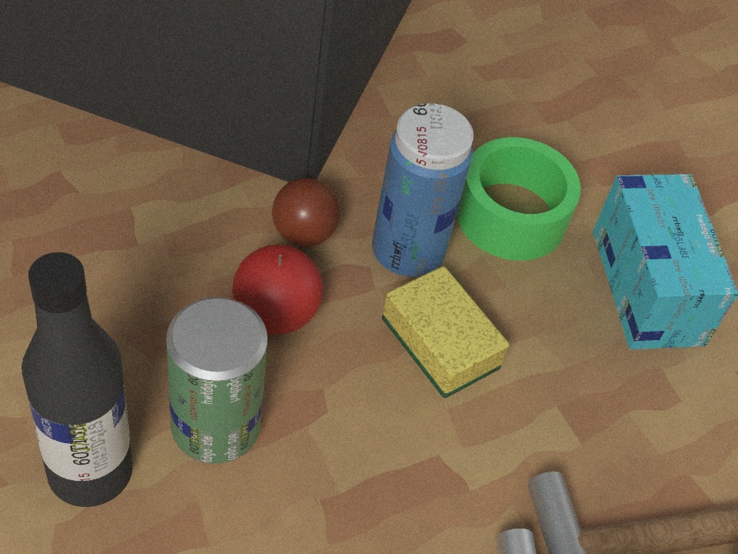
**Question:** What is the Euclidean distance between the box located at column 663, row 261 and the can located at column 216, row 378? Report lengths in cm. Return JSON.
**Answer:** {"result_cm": 37.4}

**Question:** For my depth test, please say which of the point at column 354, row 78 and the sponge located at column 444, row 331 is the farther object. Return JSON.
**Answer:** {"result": "point at column 354, row 78"}

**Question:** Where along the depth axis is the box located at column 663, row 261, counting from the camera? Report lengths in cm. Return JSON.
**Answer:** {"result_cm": 89.0}

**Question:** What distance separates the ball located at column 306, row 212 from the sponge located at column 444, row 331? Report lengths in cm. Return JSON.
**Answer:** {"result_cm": 14.8}

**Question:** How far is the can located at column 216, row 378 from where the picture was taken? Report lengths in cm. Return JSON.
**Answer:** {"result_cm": 72.9}

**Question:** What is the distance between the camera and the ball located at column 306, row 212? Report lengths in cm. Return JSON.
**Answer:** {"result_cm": 91.1}

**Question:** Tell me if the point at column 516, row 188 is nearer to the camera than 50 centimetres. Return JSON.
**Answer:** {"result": false}

